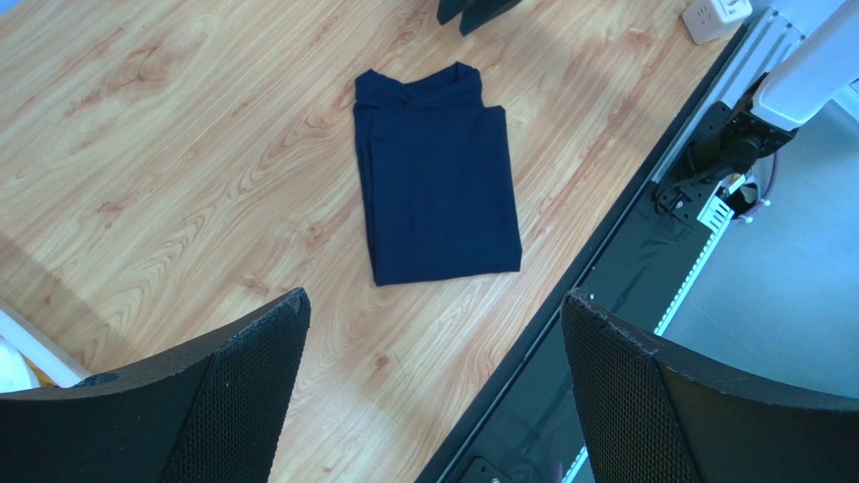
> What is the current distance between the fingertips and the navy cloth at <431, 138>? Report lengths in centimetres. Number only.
43.8
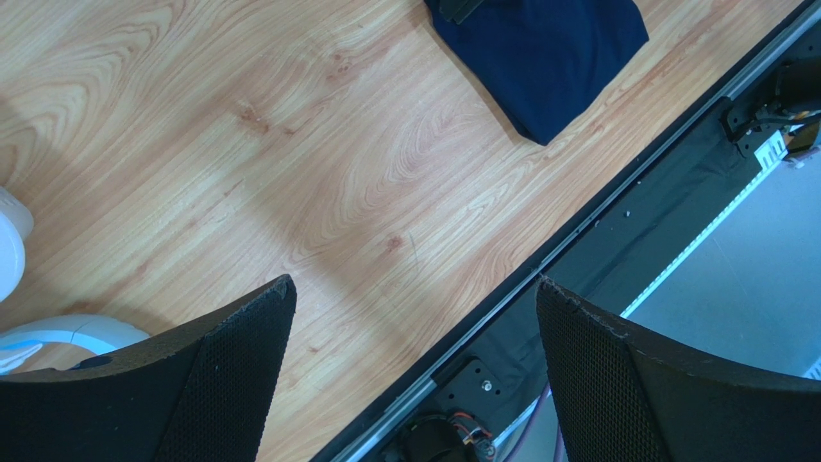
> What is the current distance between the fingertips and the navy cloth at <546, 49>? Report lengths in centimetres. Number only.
35.9
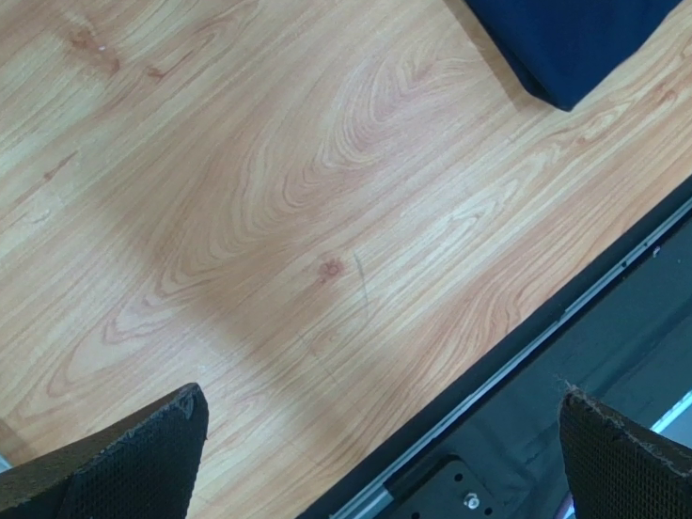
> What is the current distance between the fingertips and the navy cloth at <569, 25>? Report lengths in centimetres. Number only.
31.7
